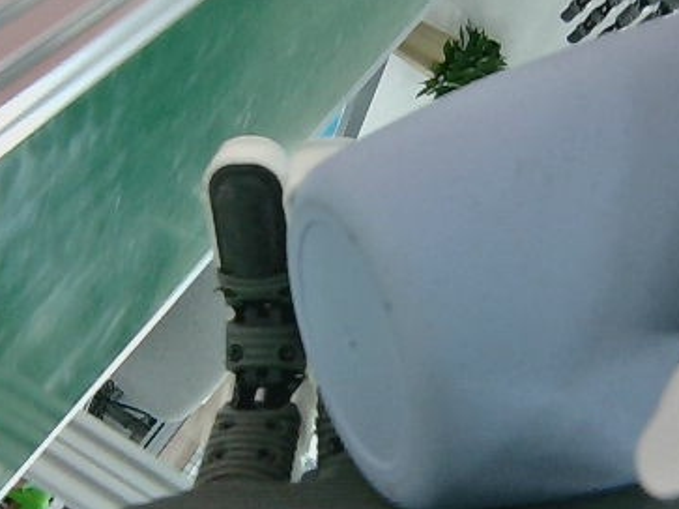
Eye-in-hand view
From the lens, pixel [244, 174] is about 0.166 meters away.
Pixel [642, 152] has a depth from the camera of 0.100 meters.
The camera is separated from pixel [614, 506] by 0.096 meters.
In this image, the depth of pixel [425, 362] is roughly 0.095 meters.
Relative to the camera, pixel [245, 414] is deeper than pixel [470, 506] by 0.077 meters.
